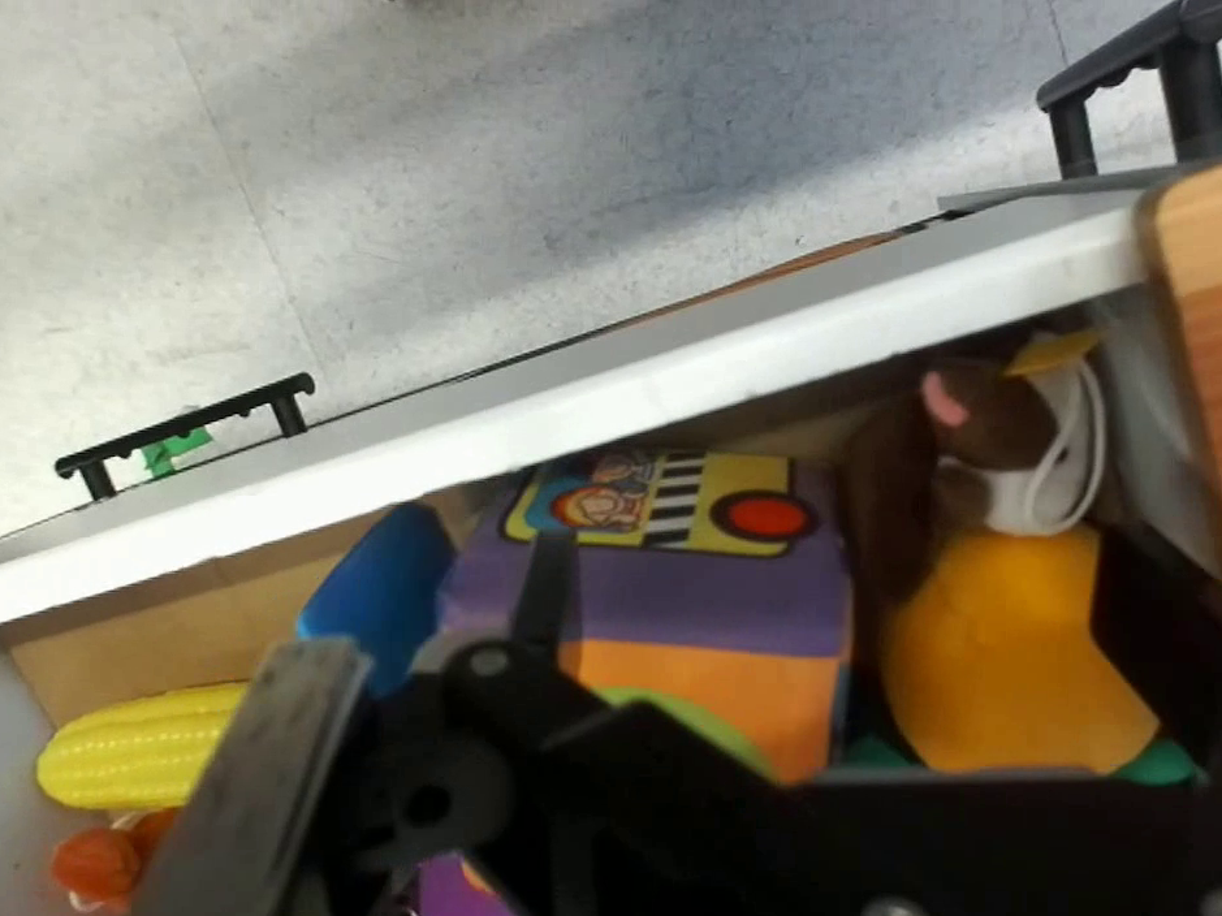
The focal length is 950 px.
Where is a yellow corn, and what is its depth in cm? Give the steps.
Position in the image: (124, 759)
Edge pixels: (136, 700), (152, 808)
Span in pixels = sqrt((152 - 136)^2 + (808 - 700)^2) = 109 px
Real span: about 3.1 cm
Distance = focal length * real span / span in pixels = 950 * 3.1 / 109 = 27.0 cm
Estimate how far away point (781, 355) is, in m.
0.181
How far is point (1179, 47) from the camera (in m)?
0.267
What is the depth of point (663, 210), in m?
0.713
